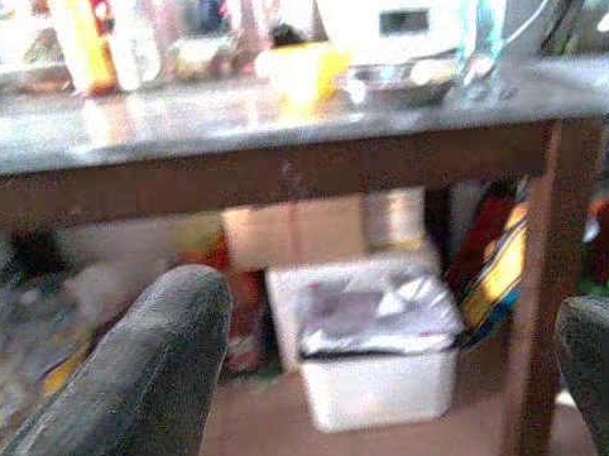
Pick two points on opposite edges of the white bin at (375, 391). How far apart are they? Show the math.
True size ≈ 29.5 cm
Endpoints: (309, 397), (453, 386)
Size in the image = √((453 - 309)² + (397 - 386)²) = 144 px
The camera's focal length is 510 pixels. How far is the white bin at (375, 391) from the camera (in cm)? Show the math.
Distance = focal length · true size / size in the image = 510 · 29.5 / 144 = 104.5 cm
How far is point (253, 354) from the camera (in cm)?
123.1
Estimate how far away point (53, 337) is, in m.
1.074
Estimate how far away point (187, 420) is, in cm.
7.9
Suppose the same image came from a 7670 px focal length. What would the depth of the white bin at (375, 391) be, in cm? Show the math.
Distance = focal length · true size / size in the image = 7670 · 29.5 / 144 = 1571.3 cm
